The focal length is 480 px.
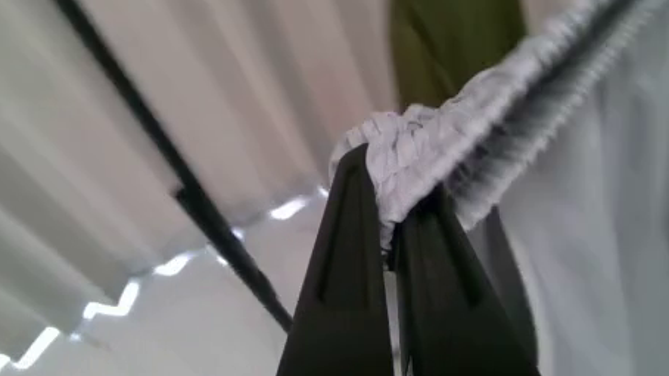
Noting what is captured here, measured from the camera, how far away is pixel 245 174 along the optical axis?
1503 mm

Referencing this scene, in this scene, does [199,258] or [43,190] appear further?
[199,258]

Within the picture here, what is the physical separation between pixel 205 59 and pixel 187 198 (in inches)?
28.38

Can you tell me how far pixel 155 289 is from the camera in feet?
5.18

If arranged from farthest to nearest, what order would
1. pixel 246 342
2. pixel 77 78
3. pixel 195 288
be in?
pixel 195 288, pixel 246 342, pixel 77 78

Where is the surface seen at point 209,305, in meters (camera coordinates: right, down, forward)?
(-0.374, 0.354, 1.459)

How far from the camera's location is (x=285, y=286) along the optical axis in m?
1.41

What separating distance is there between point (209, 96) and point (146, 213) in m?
0.42

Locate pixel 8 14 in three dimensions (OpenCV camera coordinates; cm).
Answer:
(-70.4, -37.6, 101.8)

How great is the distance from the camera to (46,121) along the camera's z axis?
3.894 feet

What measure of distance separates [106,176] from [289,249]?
0.57m

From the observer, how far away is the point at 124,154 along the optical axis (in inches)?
50.86

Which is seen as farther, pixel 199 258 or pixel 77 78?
pixel 199 258

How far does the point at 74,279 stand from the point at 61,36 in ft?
2.46

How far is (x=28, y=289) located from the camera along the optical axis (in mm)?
1428

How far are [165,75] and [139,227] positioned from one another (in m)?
0.50

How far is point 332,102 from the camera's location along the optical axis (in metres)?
1.44

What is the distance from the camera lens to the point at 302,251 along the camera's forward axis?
58.14 inches

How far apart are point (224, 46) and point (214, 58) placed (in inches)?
1.65

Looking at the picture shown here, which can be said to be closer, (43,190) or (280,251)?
(43,190)

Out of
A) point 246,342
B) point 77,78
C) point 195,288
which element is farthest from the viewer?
point 195,288

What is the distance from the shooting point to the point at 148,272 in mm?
1611

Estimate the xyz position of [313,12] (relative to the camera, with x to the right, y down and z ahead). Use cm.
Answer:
(-5.6, -46.7, 126.0)
